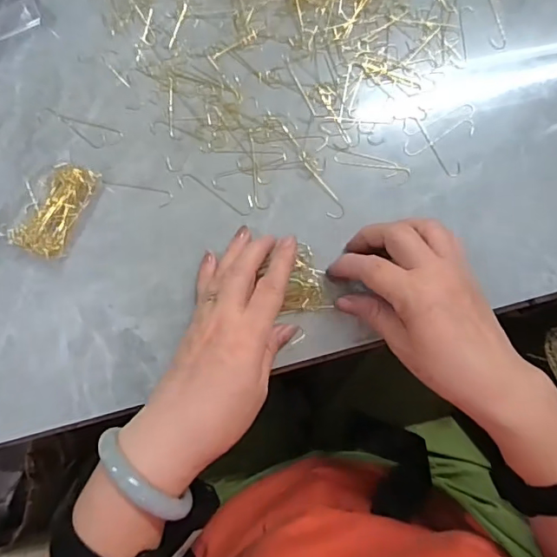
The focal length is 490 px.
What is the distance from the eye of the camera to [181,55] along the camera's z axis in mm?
405

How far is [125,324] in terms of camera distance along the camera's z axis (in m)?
0.373

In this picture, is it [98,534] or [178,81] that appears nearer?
[98,534]

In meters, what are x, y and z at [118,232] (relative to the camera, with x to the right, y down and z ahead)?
(-0.123, -0.038, 0.382)

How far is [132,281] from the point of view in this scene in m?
0.378

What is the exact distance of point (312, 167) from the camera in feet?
1.265

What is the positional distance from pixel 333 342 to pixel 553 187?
21.7 cm

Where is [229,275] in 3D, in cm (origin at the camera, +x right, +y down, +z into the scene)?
(-3.3, -0.4, 33.8)

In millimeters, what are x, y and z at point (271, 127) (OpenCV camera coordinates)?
(-5, -126, 393)

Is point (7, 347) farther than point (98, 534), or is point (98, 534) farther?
point (7, 347)

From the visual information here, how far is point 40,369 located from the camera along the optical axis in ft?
1.217

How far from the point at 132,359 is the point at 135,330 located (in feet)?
0.066

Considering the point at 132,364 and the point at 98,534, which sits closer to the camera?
the point at 98,534

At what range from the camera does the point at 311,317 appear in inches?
14.57

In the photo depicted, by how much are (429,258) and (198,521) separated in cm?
23.9

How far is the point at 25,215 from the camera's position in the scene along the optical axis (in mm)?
381

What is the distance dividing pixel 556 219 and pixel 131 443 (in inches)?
13.56

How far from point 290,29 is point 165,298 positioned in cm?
25.0

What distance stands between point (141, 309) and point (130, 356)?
0.034 meters

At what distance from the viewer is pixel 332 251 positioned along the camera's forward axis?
1.239 ft

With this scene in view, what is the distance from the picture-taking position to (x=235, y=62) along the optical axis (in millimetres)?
402
